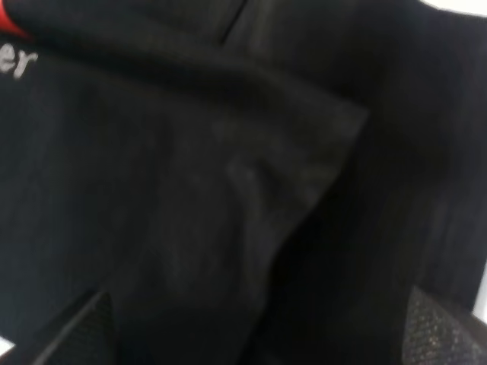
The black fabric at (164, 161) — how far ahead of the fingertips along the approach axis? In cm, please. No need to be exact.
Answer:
about 6 centimeters
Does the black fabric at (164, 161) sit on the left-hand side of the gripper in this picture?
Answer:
yes
